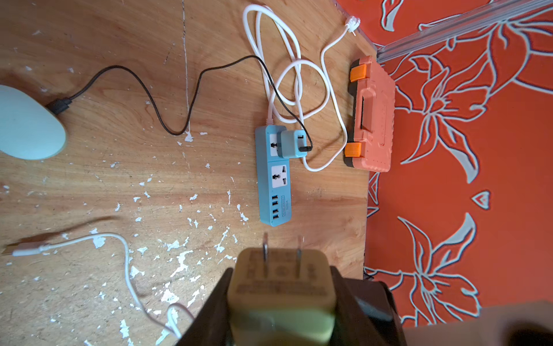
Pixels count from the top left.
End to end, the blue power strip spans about 15.8 centimetres.
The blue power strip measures 5.7 centimetres across.
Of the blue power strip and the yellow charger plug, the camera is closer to the yellow charger plug.
